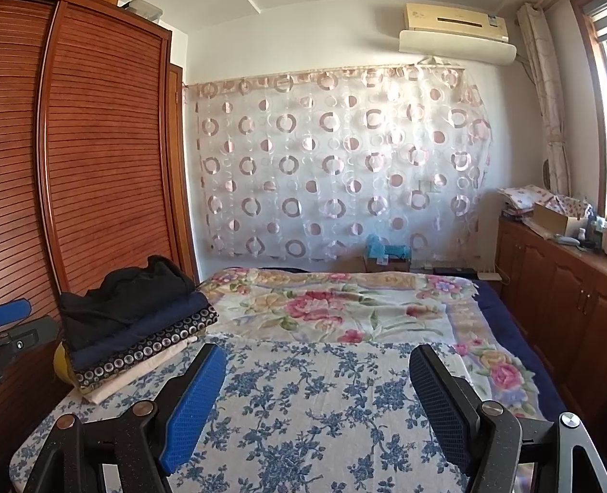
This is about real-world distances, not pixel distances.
<question>Give me the direct distance from pixel [257, 258] to pixel [370, 391]. Roughly is fine. Tell me briefly.</question>
<answer>Roughly 2059 millimetres in a straight line.</answer>
<question>i need the depth for pixel [454, 486]
Roughly is fine. Tell me briefly.</question>
<answer>The depth is 215 millimetres.</answer>
<question>From this vantage point, how far off is pixel [225, 437]? Roughly is fine. Tell me briefly.</question>
<answer>Looks like 327 millimetres.</answer>
